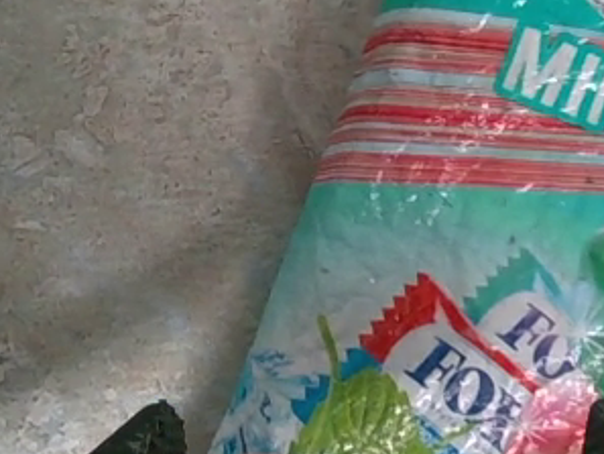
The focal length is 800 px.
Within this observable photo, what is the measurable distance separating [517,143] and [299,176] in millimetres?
34

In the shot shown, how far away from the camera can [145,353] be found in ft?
0.394

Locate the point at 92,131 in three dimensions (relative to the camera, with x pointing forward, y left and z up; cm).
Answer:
(11.1, 2.8, 1.3)

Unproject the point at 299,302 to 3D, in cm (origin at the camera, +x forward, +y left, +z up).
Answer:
(11.2, 0.0, -1.0)

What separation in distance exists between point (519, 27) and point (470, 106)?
0.013 metres

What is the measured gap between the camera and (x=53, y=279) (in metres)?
0.113

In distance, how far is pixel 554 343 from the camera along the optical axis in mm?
114

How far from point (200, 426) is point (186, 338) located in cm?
1.4

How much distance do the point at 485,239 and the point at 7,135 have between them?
2.60 inches

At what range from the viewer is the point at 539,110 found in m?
0.110

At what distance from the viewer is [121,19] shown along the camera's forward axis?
4.33 inches

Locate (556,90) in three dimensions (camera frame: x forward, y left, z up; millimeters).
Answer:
(110, -36, 19)

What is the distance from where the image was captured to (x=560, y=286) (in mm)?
114

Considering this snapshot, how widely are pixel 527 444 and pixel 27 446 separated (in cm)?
7.1

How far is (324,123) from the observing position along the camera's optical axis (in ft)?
0.407

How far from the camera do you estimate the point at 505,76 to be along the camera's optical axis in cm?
10.9

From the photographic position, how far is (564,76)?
11.0 cm

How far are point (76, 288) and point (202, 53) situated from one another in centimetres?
3.7
